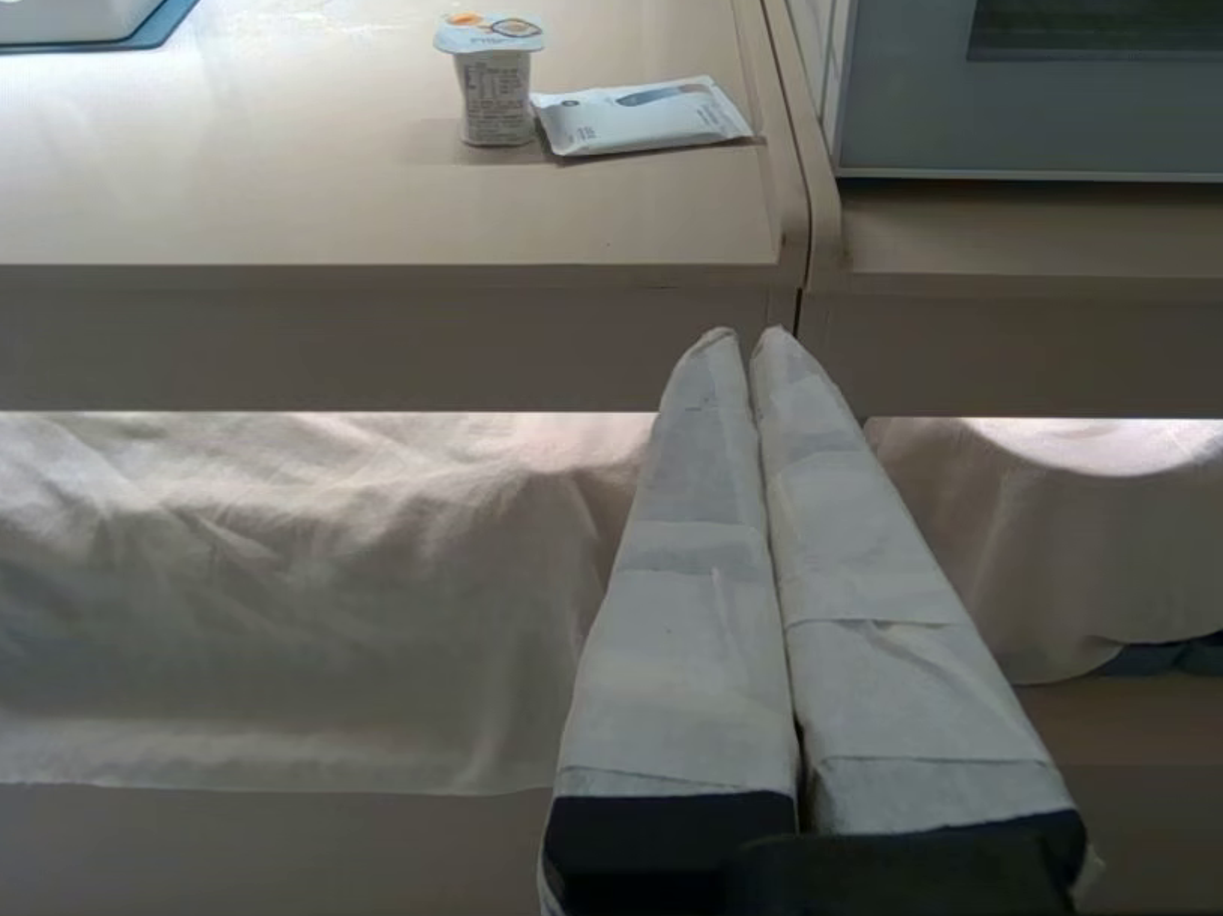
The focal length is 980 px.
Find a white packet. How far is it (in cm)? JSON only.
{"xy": [678, 111], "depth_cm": 60.5}
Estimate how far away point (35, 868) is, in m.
0.930
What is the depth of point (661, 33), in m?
0.733
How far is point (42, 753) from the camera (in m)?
0.819
